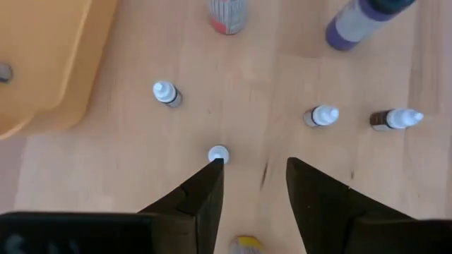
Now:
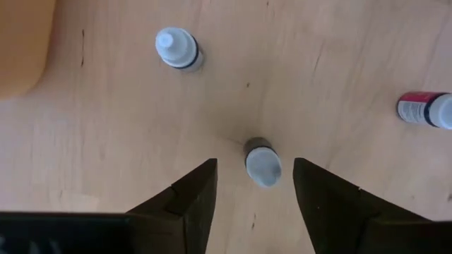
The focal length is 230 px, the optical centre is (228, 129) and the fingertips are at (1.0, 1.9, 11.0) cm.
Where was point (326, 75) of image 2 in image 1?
[256, 102]
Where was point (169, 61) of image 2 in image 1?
[160, 98]
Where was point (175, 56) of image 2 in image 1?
[163, 94]
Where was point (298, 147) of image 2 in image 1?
[245, 149]
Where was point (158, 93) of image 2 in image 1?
[154, 121]
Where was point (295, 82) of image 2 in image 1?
[238, 108]
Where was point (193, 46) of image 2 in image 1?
[173, 89]
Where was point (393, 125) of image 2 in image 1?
[303, 129]
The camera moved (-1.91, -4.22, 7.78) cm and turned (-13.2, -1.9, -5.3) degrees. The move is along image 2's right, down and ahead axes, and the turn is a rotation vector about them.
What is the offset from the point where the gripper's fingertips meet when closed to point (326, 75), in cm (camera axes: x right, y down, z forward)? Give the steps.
Same point in image 1: (256, 102)
Lens distortion: small
Without the rotation = (256, 102) rotated by (13.2, 1.9, 5.3) degrees = (271, 49)
Disparity in x = 271 - 326 = -55 px
Pixels from centre = 271 - 228 = 43 px
Depth = (focal length * move right - pixels from centre * move ahead) / disparity = (230 * (-1.91) - 43 * 7.78) / (-55) = (-439.3 - 334.54) / (-55) = -773.84 / (-55) = 14.1 cm
Right of the camera = (x - centre x) * depth / focal length = (326 - 228) * 14.1 / 230 = 6.0 cm
Down from the camera = (y - centre y) * depth / focal length = (75 - 129) * 14.1 / 230 = -3.3 cm
Offset = (right, down, depth) - fingertips = (6.0, -3.3, 14.1) - (1.0, 1.9, 11.0) = (5.0, -5.2, 3.1) cm
Between the fingers? no
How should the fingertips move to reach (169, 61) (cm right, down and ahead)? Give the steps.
Same point in image 1: (160, 98)
Lens distortion: small
Without the rotation = (160, 98) rotated by (13.2, 1.9, 5.3) degrees = (170, 36)
Disparity in y = 36 - 61 = -25 px
Pixels from centre = 36 - 129 = -93 px
Depth = (focal length * move down - pixels from centre * move ahead) / disparity = (230 * (-4.22) - (-93) * 7.78) / (-25) = (-970.6 - (-723.54)) / (-25) = -247.06 / (-25) = 9.9 cm
Right of the camera = (x - centre x) * depth / focal length = (169 - 228) * 9.9 / 230 = -2.5 cm
Down from the camera = (y - centre y) * depth / focal length = (61 - 129) * 9.9 / 230 = -2.9 cm
Offset = (right, down, depth) - fingertips = (-2.5, -2.9, 9.9) - (1.0, 1.9, 11.0) = (-3.5, -4.8, -1.1) cm
Between the fingers? no
